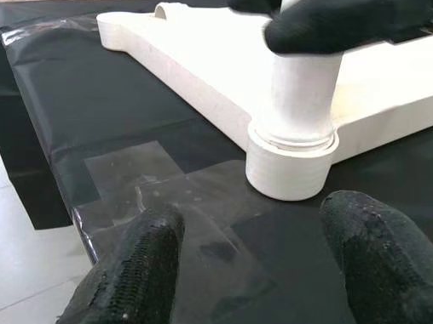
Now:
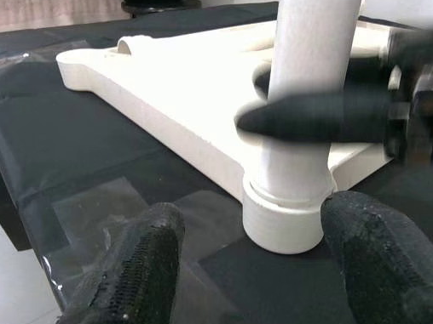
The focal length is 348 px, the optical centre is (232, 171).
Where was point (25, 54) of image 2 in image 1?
[63, 21]
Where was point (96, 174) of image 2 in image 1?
[129, 136]
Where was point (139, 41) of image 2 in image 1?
[176, 8]
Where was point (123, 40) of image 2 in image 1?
[160, 6]
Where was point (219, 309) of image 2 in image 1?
[250, 273]
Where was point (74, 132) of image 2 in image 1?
[108, 95]
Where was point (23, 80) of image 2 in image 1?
[59, 44]
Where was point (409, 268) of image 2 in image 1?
on the gripper
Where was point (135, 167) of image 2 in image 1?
[167, 133]
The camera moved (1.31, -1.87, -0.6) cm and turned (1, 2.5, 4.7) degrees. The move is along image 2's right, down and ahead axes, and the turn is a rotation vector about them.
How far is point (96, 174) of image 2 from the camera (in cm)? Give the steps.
Match in image 1: (129, 136)
Lens distortion: small
Without the rotation = (129, 136) rotated by (-1, -2.5, -4.7) degrees = (110, 151)
Disparity in y = 151 - 174 = -23 px
Pixels from centre = 151 - 171 = -20 px
Depth = (focal length * move down - pixels from centre * move ahead) / disparity = (348 * (-1.87) - (-20) * (-0.6)) / (-23) = (-650.76 - 12) / (-23) = -662.76 / (-23) = 28.8 cm
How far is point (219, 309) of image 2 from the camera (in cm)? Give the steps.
Match in image 1: (250, 273)
Lens distortion: small
Without the rotation = (250, 273) rotated by (-1, -2.5, -4.7) degrees = (243, 278)
Disparity in y = 278 - 309 = -31 px
Pixels from centre = 278 - 171 = 107 px
Depth = (focal length * move down - pixels from centre * move ahead) / disparity = (348 * (-1.87) - 107 * (-0.6)) / (-31) = (-650.76 - (-64.2)) / (-31) = -586.56 / (-31) = 18.9 cm
